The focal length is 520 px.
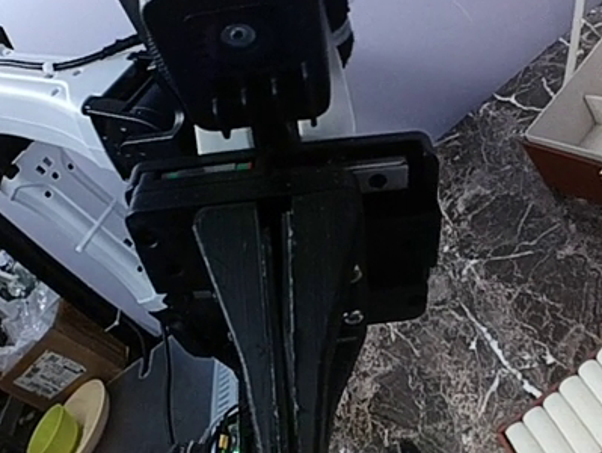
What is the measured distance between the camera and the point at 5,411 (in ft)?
9.806

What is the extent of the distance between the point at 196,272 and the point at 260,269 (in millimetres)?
45

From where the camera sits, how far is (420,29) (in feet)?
2.029

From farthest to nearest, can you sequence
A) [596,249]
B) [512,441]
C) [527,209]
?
[527,209] → [596,249] → [512,441]

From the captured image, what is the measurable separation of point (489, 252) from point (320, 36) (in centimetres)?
38.8

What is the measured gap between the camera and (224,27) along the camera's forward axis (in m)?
0.095

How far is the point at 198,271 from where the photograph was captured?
169 millimetres

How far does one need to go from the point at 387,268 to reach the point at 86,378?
79.1cm

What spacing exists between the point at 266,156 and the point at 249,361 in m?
0.065

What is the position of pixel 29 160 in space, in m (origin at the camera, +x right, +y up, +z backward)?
(-0.241, 0.057, -0.413)

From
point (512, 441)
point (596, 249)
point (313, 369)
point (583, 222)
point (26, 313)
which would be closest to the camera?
point (313, 369)

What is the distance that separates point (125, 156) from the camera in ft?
0.881

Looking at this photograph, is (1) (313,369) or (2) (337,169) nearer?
(1) (313,369)

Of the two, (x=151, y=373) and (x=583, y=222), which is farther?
(x=151, y=373)

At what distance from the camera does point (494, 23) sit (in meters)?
0.619

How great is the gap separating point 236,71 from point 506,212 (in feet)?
1.348

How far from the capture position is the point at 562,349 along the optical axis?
329 mm

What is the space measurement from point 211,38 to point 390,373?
15.22 inches

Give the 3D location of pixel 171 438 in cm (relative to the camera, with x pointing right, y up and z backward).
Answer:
(-15.8, -26.3, -58.9)

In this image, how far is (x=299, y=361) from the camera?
120mm

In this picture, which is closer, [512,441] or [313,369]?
[313,369]

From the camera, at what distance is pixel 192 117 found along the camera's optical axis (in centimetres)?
12.0

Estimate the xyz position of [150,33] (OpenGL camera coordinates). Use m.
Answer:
(-0.030, 0.038, -0.096)
